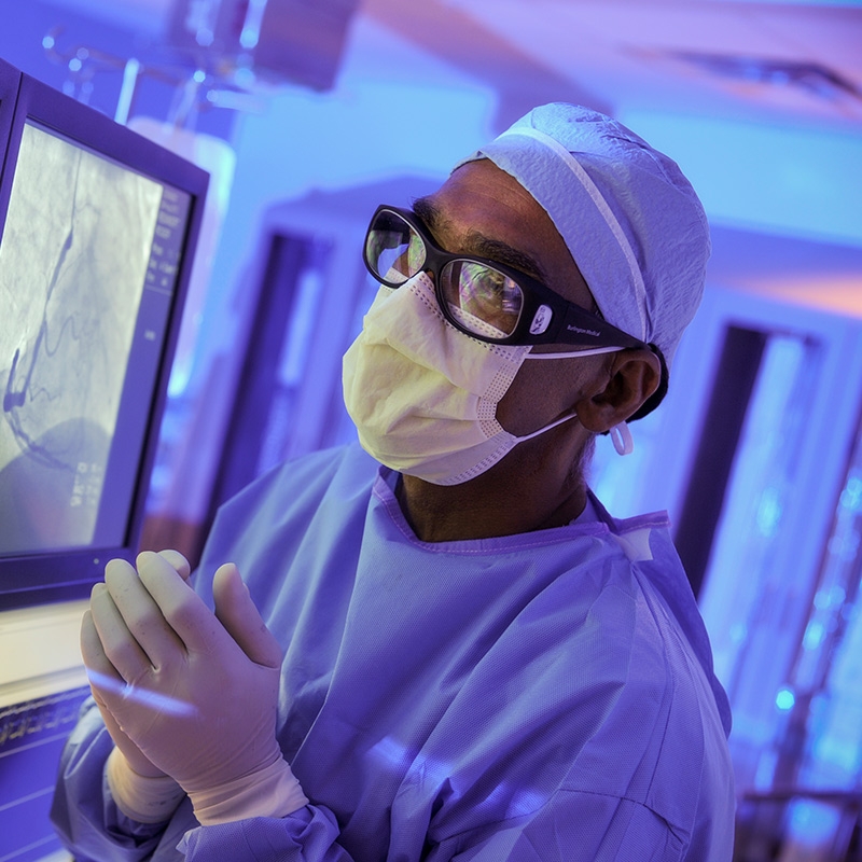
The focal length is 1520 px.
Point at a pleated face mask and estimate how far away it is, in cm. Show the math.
Pixel: (431, 389)
Edges: (369, 311), (491, 464)
Apparent span = √((491 − 369)² + (464 − 311)²) = 196 px
Actual span ≈ 12.3 cm
Distance = focal length × actual span / apparent span = 1520 × 12.3 / 196 = 95.4 cm
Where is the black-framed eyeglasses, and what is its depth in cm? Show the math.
Pixel: (482, 289)
Edges: (365, 235), (643, 347)
Apparent span = √((643 − 365)² + (347 − 235)²) = 300 px
Actual span ≈ 18.5 cm
Distance = focal length × actual span / apparent span = 1520 × 18.5 / 300 = 93.7 cm
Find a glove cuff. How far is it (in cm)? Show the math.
Pixel: (251, 796)
Edges: (194, 808), (299, 786)
Apparent span = √((299 − 194)² + (808 − 786)²) = 107 px
Actual span ≈ 6.2 cm
Distance = focal length × actual span / apparent span = 1520 × 6.2 / 107 = 88.1 cm
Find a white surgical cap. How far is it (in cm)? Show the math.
Pixel: (613, 214)
Edges: (533, 109), (691, 318)
Apparent span = √((691 − 533)² + (318 − 109)²) = 262 px
Actual span ≈ 16.5 cm
Distance = focal length × actual span / apparent span = 1520 × 16.5 / 262 = 95.7 cm
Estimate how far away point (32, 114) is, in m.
0.91
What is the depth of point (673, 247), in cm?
96.0
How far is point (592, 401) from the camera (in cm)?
99.1
